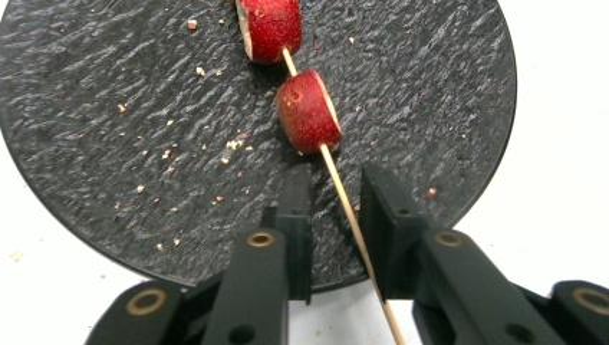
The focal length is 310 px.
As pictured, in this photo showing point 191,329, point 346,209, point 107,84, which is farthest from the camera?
point 107,84

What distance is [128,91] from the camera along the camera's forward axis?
124mm

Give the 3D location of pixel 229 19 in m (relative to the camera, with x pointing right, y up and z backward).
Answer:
(-0.035, 0.071, -0.144)

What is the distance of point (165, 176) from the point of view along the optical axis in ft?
0.37

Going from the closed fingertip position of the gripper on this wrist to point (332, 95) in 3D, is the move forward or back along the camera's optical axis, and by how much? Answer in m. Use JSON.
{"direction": "forward", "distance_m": 0.022}

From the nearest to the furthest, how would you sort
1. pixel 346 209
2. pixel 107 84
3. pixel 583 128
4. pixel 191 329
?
pixel 191 329 < pixel 346 209 < pixel 107 84 < pixel 583 128

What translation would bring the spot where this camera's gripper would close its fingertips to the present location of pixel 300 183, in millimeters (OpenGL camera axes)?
(-11, 4, 22)

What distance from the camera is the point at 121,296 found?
0.06m

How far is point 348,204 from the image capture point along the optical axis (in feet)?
0.30

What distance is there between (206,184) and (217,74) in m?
0.05

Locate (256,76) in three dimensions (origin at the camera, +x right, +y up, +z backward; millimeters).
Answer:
(-21, 42, -136)

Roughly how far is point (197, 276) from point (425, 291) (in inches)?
2.62

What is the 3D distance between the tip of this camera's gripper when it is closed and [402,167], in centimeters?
3.1

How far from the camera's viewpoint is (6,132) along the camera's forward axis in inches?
4.17

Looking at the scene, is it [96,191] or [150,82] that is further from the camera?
[150,82]

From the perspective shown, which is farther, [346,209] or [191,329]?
[346,209]

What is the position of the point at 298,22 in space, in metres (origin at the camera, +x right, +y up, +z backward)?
(-0.003, 0.057, -0.118)

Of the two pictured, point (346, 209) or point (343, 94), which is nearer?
point (346, 209)

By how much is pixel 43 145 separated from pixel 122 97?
3.2cm

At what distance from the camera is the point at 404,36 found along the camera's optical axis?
14.5cm

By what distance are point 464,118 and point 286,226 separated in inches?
3.69

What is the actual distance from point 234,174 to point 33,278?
8.2cm

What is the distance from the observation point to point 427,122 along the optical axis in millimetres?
128

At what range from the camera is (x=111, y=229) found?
100 millimetres

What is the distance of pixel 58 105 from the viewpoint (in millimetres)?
115

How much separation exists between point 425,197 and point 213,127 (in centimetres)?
8.7

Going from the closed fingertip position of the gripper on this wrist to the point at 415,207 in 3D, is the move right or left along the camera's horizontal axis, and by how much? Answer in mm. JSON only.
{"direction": "right", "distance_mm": 17}
